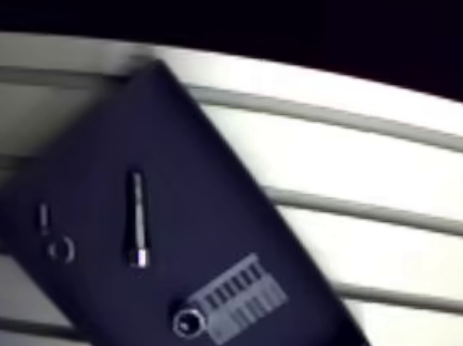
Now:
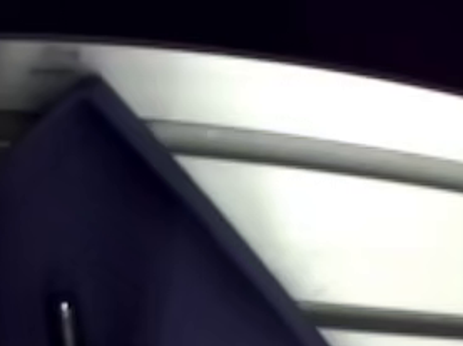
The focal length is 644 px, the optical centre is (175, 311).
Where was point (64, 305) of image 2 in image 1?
[137, 175]
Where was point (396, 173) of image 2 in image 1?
[316, 117]
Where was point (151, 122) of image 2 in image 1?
[188, 86]
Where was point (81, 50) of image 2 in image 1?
[154, 48]
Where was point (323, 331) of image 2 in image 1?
[279, 207]
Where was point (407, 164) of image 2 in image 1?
[322, 112]
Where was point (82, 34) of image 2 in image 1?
[152, 39]
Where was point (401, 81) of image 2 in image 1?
[316, 67]
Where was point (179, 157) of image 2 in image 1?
[202, 105]
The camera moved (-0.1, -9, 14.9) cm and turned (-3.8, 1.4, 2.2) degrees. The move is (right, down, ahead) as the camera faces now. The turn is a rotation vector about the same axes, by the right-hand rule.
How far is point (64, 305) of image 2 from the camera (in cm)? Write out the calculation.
Match in image 1: (137, 175)
Lens distortion: small
With the camera's turn undone = (137, 175) rotated by (3.8, -1.4, -2.2) degrees = (114, 131)
Disparity in y = 131 - 305 = -174 px
Pixels from centre = 131 - 311 = -180 px
Depth = (focal length × move down - pixels from centre × move ahead) / disparity = (644 × (-9) - (-180) × 14.9) / (-174) = (-5796 - (-2682)) / (-174) = -3114 / (-174) = 17.9 cm
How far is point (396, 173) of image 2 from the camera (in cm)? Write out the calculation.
Match in image 1: (316, 117)
Lens distortion: too large to triangulate
Depth by eye ≈ 17.8 cm
